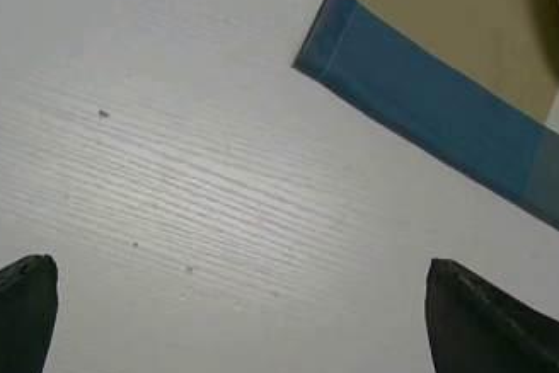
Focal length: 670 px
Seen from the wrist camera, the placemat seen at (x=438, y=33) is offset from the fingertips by 13 cm to the right.
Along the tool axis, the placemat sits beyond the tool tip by 31 cm.
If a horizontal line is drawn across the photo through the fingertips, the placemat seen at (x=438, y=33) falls above it.
